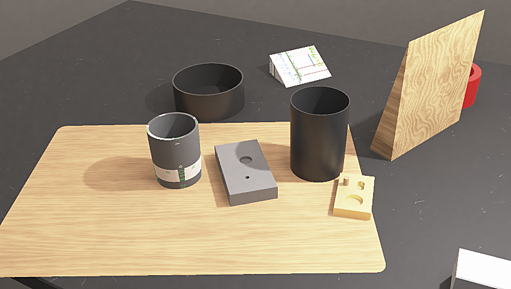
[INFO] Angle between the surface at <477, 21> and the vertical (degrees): 0
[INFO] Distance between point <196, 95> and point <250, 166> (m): 0.167
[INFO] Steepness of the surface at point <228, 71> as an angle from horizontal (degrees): 90
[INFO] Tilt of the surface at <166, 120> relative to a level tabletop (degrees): 90
